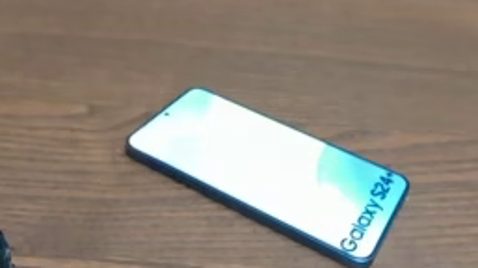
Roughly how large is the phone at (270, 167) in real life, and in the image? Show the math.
Physical span ≈ 15.6 cm
Edge pixels: (160, 113), (390, 227)
Span in the image = √((390 − 160)² + (227 − 113)²) = 257 px
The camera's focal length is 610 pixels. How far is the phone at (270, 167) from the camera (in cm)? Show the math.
Depth = focal length × physical span ÷ span in the image = 610 × 15.6 ÷ 257 = 37.0 cm
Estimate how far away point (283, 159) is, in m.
0.361
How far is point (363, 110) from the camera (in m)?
0.433
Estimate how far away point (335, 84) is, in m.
0.457
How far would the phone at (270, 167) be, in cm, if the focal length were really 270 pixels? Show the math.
Depth = focal length × physical span ÷ span in the image = 270 × 15.6 ÷ 257 = 16.4 cm
